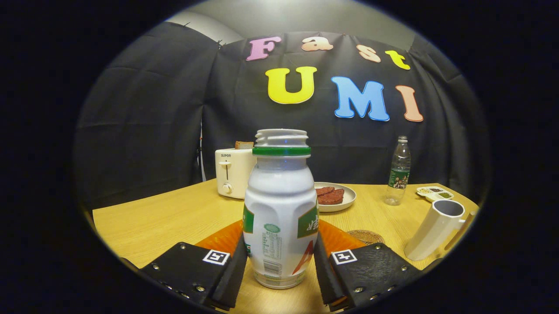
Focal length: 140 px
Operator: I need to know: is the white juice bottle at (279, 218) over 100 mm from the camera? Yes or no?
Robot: No.
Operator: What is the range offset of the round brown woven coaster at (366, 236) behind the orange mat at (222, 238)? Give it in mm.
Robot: 79 mm.
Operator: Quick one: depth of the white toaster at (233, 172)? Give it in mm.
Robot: 358 mm.
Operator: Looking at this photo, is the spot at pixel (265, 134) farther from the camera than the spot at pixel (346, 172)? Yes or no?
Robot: No.
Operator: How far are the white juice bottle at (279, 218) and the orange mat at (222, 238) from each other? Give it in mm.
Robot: 55 mm.
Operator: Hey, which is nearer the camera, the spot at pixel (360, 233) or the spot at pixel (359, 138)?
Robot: The spot at pixel (360, 233).
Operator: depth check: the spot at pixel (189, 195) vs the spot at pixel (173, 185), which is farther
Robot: The spot at pixel (173, 185).
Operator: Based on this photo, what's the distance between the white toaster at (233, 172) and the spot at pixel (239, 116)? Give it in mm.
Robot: 561 mm.
